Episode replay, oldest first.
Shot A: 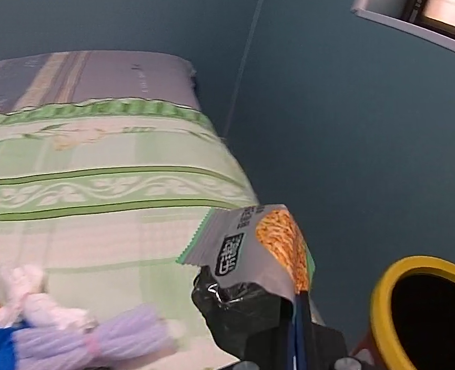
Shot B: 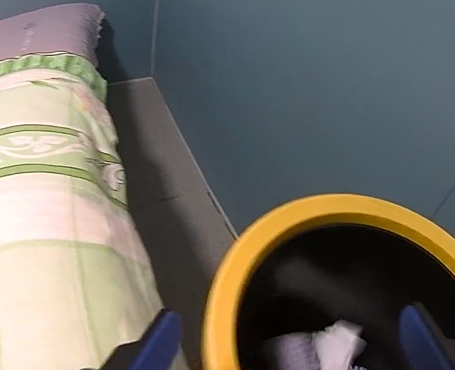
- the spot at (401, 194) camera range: 36.6 centimeters.
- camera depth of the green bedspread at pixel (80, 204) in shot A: 43.5 centimeters.
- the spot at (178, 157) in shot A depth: 55.6 centimeters.
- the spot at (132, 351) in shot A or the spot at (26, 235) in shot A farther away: The spot at (26, 235) in shot A.
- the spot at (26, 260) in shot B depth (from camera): 22.8 centimeters.
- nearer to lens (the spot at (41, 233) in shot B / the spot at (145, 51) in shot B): The spot at (41, 233) in shot B.
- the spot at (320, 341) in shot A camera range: 8.5 centimeters.
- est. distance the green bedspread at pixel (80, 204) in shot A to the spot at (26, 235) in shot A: 9.3 centimeters.
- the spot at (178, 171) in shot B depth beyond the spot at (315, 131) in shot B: 59.9 centimeters.
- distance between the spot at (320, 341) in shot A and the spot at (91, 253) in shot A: 34.9 centimeters.
